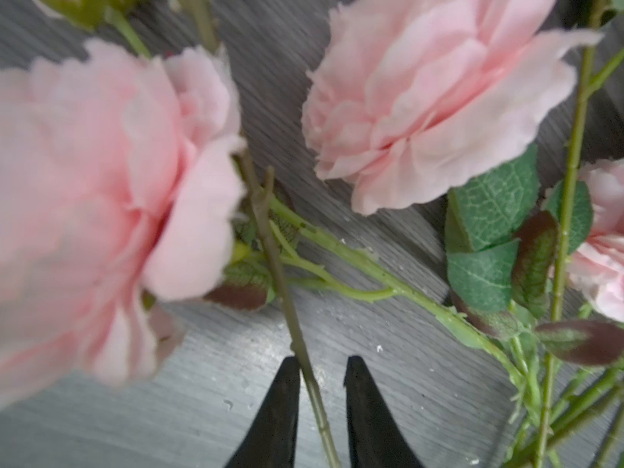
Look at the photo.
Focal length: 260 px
How far back from the lens is pixel (176,355)?
Answer: 4.3 inches.
How far back from the lens is the frilly pink blooms at (422,93)?
Answer: 2.1 inches.
How far back from the lens is pixel (425,380)?
Answer: 5.6 inches.
How far back from the lens is pixel (596,433)?
Answer: 7.7 inches.
How far back from the lens is pixel (476,443)?
Answer: 6.4 inches.
How far back from the lens is pixel (73,314)?
Answer: 1.8 inches.
Using depth, how far is the frilly pink blooms at (422,93) from pixel (425,380)?
Answer: 5.5 inches.
